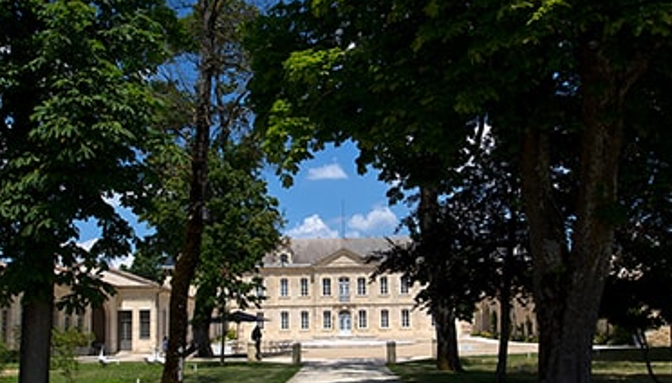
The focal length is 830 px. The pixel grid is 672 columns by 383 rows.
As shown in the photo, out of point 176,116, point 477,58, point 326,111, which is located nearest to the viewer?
point 477,58

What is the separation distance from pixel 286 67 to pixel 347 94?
3.95 ft

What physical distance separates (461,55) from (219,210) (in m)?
25.2

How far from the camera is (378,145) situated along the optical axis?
47.3ft

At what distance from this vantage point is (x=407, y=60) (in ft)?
41.2

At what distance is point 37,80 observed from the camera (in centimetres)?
1367

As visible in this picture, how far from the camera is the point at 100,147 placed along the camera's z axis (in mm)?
12814

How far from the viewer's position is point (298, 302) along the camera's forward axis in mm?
74954

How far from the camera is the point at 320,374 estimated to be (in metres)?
29.4

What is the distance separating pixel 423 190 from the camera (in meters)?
23.6

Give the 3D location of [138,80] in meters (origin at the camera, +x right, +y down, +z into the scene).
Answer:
(-3.44, -1.95, 14.43)

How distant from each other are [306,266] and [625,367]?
45.6 meters

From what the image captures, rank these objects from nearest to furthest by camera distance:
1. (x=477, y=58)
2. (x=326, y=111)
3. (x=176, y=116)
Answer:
1. (x=477, y=58)
2. (x=326, y=111)
3. (x=176, y=116)

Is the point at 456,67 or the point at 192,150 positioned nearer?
the point at 456,67

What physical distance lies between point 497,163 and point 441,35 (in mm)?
11880

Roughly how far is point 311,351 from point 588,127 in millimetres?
41945

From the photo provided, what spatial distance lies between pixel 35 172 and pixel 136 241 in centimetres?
240

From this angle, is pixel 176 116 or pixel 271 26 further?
pixel 176 116

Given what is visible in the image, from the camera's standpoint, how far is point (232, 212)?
36253mm

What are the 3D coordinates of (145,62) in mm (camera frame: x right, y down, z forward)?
(-3351, -2284, 14558)

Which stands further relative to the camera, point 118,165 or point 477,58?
point 118,165

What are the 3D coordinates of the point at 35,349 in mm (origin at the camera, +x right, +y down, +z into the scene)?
(-5174, 2701, 14471)

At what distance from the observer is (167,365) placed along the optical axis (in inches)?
902
